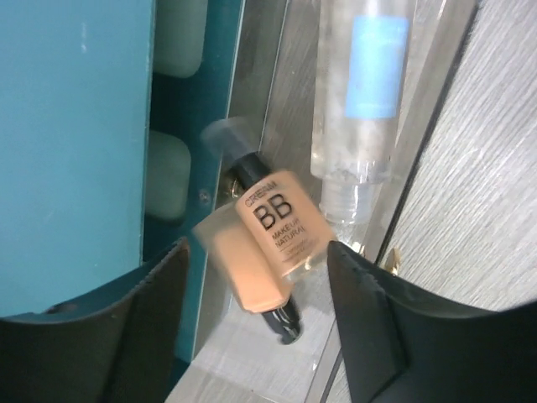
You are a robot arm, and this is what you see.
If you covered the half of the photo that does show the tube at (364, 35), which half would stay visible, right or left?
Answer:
Left.
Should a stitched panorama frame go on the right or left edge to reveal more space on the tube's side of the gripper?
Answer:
Right.
